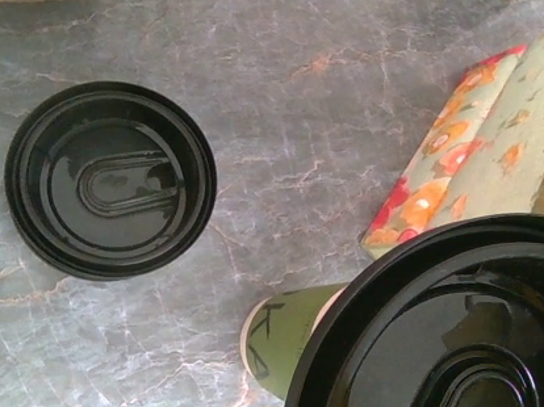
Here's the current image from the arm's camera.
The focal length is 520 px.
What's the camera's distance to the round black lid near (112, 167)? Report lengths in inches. 9.5 inches
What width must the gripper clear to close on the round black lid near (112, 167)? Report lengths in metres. 0.089 metres
